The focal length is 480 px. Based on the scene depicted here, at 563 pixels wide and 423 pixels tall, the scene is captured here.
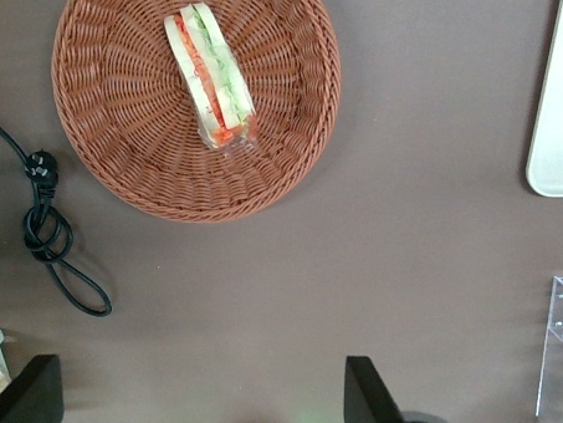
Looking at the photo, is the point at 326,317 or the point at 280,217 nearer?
the point at 280,217

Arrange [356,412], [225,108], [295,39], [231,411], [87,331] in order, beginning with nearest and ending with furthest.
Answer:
[356,412], [225,108], [295,39], [87,331], [231,411]

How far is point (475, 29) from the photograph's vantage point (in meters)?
0.53

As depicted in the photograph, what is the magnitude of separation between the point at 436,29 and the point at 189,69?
0.27m

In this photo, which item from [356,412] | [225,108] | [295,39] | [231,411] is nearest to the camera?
[356,412]

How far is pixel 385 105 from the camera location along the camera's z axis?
21.71 inches

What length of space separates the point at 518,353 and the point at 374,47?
0.45m

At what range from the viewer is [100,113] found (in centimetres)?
52.1

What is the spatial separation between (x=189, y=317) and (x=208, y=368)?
0.09 metres

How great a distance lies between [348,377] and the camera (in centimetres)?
14.1

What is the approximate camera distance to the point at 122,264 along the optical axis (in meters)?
0.61

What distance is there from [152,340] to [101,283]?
106mm

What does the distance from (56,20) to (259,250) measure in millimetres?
352

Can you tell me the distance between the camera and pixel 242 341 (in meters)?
0.65

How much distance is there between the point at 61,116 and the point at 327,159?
0.30 meters

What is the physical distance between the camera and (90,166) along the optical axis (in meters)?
0.51

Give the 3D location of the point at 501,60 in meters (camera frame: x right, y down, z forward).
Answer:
(0.237, -0.164, 0.540)

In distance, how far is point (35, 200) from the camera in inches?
21.95

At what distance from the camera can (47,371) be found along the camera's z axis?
0.13m

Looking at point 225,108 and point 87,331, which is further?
point 87,331

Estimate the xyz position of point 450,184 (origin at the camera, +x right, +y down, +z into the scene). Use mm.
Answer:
(198, -32, 587)

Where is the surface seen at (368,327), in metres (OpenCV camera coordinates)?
(0.114, 0.155, 0.652)

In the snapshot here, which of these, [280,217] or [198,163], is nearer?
[198,163]
